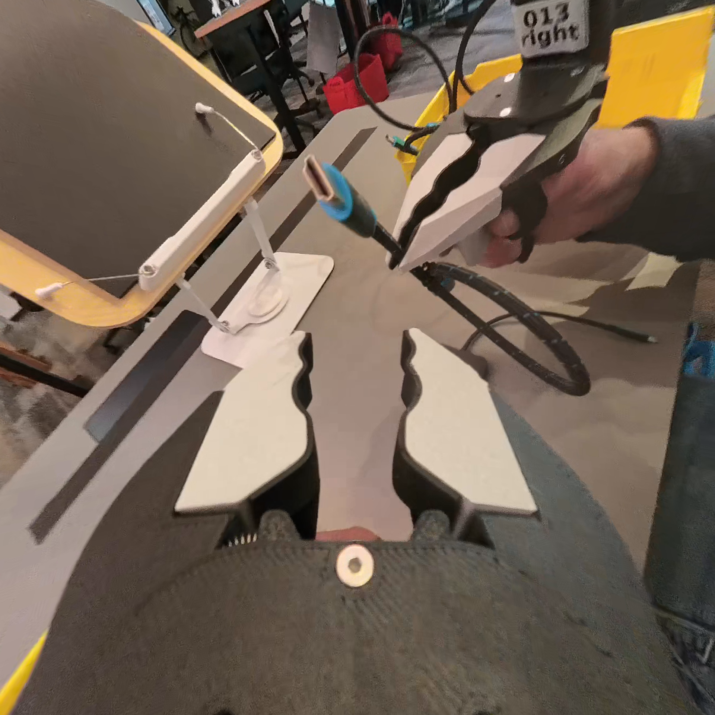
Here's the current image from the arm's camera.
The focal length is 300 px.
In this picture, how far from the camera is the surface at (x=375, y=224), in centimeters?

13.2 cm

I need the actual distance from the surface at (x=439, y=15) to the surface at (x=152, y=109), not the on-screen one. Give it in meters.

4.270 m

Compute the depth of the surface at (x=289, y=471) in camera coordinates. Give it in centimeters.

6.8 cm

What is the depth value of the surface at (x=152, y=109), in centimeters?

34.4 cm

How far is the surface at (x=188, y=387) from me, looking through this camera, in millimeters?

462 mm

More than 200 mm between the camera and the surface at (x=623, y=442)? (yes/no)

yes

